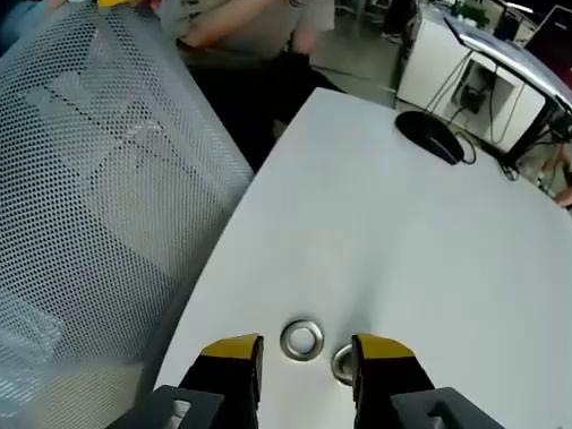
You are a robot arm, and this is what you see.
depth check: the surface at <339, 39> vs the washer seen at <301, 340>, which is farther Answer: The surface at <339, 39>
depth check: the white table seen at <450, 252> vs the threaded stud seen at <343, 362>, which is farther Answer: The white table
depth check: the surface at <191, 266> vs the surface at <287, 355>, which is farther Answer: The surface at <191, 266>
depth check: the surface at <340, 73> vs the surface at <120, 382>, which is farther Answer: The surface at <340, 73>
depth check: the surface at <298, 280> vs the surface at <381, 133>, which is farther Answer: The surface at <381, 133>
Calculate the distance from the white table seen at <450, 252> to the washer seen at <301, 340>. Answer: ~18.1 centimeters
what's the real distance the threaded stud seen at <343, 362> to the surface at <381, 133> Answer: ~28.7 centimeters
